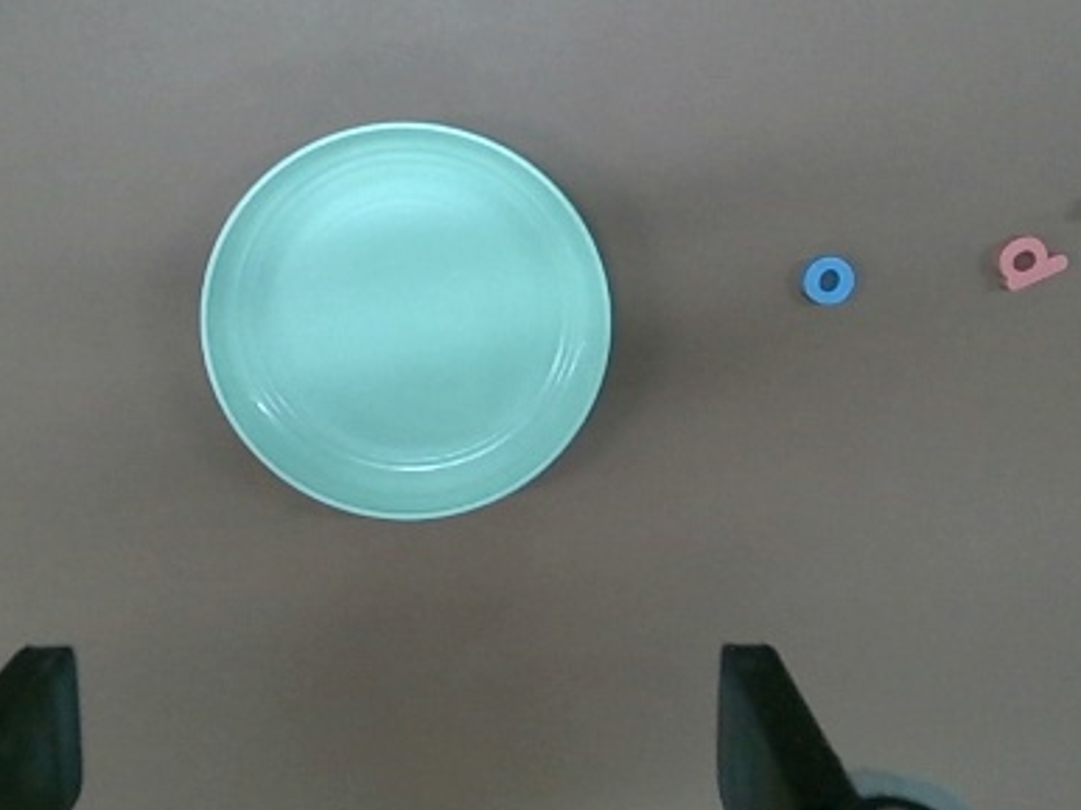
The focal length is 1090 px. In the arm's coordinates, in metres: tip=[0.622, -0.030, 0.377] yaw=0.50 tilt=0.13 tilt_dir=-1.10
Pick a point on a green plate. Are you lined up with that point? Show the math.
Green plate: at (401, 301)
Spot straight below the gripper: (452, 218)
Gap right in the image ~ -0.026 m
Gap up in the image ~ -0.042 m
Image right, in the arm's axes = (cos(yaw), sin(yaw)) = (cos(0.50), sin(0.50)) = (0.878, 0.479)
Image up, in the arm's axes = (-sin(yaw), cos(yaw)) = (-0.479, 0.878)
Move = gap right * image right + gap up * image up = -0.026 * (0.878, 0.479) + (-0.042) * (-0.479, 0.878) = (-0.003, -0.049) m
Target = tip + move = (0.622, -0.030) + (-0.003, -0.049) = (0.619, -0.079) m
Distance to move = sqrt((-0.003)**2 + (-0.049)**2) = 0.049 m
Lined up (within 0.02 m)? 0.049 >= 0.02, so no
